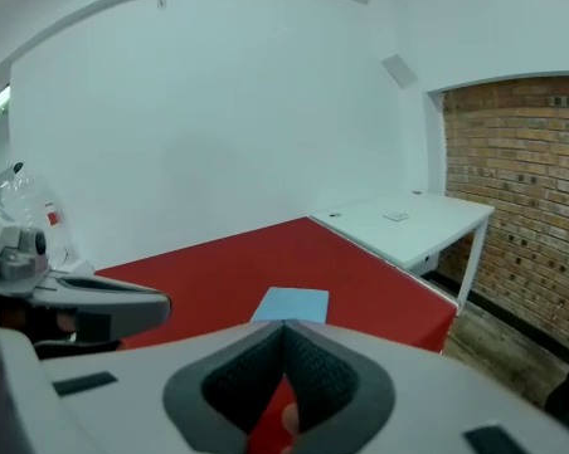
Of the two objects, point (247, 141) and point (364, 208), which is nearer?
point (247, 141)

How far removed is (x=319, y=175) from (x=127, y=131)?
95.9 centimetres

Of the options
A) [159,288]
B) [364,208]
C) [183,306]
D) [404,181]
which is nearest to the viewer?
[183,306]

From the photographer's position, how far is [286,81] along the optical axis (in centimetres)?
80.7

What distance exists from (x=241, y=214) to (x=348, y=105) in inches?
33.11

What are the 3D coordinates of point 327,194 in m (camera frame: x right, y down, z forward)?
(0.240, -0.181, 1.026)

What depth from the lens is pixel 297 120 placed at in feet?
2.87

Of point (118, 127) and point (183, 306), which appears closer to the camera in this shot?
point (183, 306)

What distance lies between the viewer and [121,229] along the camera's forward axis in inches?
29.49

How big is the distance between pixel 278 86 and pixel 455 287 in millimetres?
1842

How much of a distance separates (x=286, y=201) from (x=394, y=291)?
0.68m

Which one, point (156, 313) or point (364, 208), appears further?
point (364, 208)

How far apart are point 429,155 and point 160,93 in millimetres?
1549

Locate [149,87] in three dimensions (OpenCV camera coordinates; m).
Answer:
(-0.610, -0.635, 0.634)

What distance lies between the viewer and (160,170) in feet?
2.46

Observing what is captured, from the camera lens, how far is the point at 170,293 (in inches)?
20.80

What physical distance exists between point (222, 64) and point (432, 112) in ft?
4.19

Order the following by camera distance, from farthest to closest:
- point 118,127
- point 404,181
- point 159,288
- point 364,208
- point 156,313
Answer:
point 404,181
point 364,208
point 118,127
point 159,288
point 156,313

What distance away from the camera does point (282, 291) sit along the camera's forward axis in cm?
47.3

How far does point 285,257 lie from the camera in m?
0.65

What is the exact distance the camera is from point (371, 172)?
3.539 feet

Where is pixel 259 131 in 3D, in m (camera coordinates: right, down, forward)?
(-0.115, -0.453, 0.838)

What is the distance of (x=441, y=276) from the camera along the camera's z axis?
1.29m
